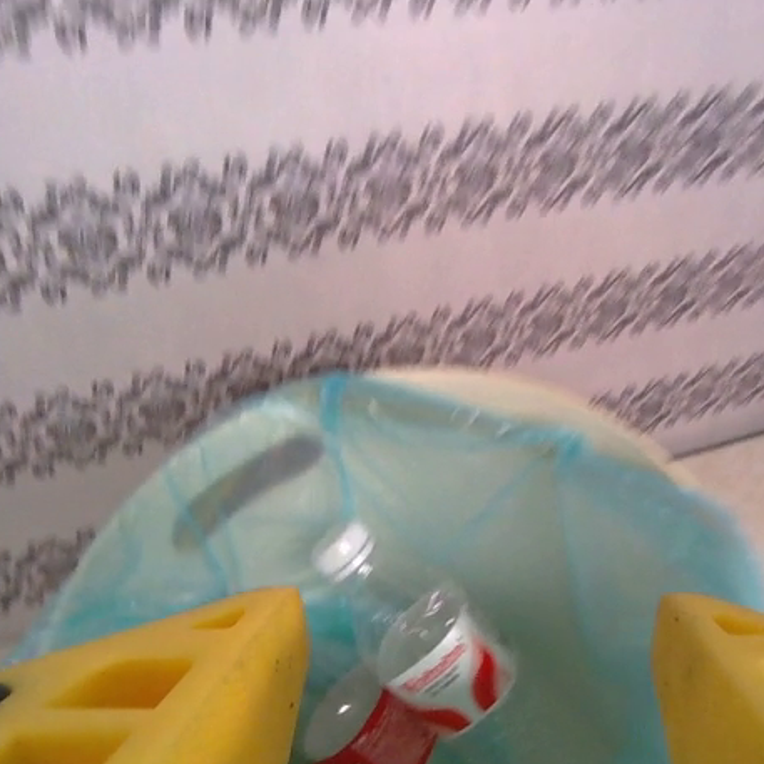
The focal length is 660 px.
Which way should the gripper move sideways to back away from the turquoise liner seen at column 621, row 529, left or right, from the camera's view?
left
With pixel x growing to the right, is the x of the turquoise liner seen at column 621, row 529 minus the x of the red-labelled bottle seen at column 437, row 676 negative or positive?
positive
